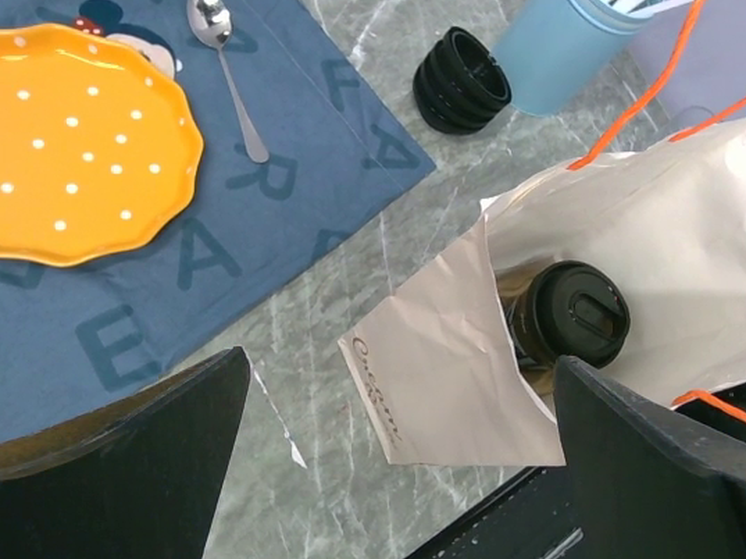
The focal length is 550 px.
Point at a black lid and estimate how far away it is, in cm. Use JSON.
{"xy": [581, 310], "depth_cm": 41.6}
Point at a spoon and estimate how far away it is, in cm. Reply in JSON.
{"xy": [207, 14], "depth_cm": 47.5}
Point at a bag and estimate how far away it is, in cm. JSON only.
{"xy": [705, 227], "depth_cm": 36.4}
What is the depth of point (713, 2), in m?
0.643
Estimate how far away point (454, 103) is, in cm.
51.4
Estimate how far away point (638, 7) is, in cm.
52.1
